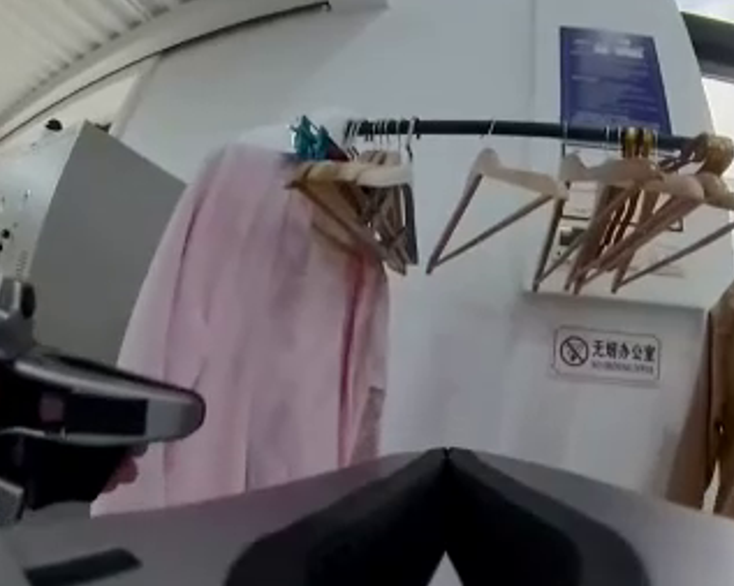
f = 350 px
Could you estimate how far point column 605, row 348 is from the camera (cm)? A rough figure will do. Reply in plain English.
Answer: Looking through the camera, point column 605, row 348 is about 64 centimeters away.
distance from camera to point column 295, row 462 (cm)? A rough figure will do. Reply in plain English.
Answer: The z-distance from the camera to point column 295, row 462 is 44 centimeters.
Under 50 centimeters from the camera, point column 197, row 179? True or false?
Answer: True
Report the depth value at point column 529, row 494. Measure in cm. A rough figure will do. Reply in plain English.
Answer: Measured from the camera, point column 529, row 494 is 7 centimeters away.
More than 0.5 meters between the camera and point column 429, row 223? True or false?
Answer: True
